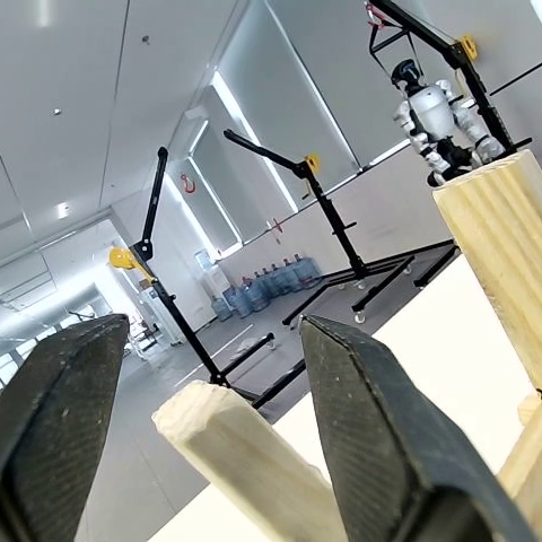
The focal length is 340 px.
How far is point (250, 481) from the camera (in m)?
0.094
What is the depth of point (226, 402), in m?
0.097
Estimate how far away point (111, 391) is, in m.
0.090
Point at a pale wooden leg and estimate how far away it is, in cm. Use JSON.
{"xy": [210, 424], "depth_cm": 9.3}
